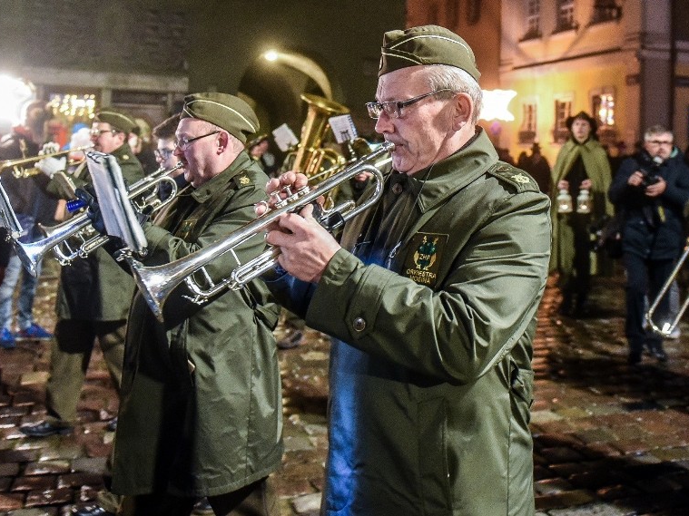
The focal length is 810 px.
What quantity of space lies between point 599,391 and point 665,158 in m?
2.37

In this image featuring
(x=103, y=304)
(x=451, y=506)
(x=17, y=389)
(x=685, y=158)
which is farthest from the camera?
(x=685, y=158)

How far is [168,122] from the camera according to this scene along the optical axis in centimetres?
556

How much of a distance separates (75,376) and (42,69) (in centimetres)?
1108

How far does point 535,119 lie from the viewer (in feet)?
104

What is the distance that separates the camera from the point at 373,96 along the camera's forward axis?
1617 cm

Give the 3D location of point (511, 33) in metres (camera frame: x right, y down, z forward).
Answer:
(6.78, -9.14, 32.94)

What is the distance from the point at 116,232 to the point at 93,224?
816 millimetres

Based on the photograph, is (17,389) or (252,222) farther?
(17,389)

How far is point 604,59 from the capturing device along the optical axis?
27.5 m

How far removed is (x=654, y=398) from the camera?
6513mm

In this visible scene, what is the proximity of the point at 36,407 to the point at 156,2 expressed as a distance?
36.3 feet

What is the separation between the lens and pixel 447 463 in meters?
2.06

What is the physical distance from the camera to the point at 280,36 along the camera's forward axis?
16105 mm

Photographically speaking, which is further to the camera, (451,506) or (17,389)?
(17,389)

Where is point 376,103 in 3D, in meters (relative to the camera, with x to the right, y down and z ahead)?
(0.09, -0.45, 2.34)

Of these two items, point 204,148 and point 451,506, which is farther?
point 204,148

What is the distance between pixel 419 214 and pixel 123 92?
1450cm

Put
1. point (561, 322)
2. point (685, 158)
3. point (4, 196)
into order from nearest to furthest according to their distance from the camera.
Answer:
point (4, 196) → point (561, 322) → point (685, 158)

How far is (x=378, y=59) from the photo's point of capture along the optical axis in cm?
1645

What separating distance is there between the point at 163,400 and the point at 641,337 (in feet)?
17.6

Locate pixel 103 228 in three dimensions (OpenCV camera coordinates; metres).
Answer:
(-0.91, -0.11, 3.04)

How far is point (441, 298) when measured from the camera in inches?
76.9
